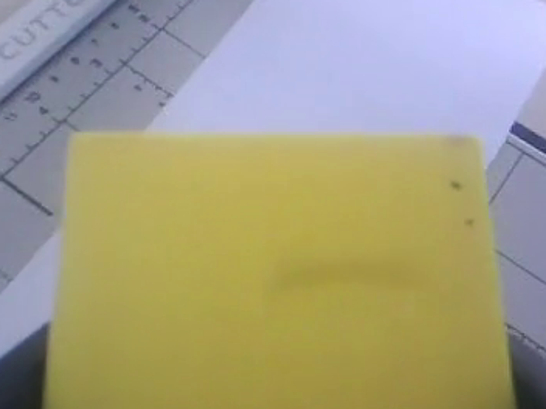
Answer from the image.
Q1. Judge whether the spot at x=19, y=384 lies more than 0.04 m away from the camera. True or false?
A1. true

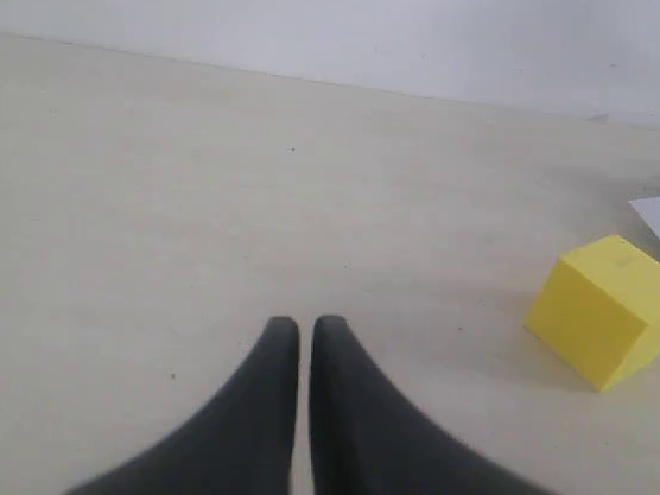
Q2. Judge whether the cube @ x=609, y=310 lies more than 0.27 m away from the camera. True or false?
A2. true

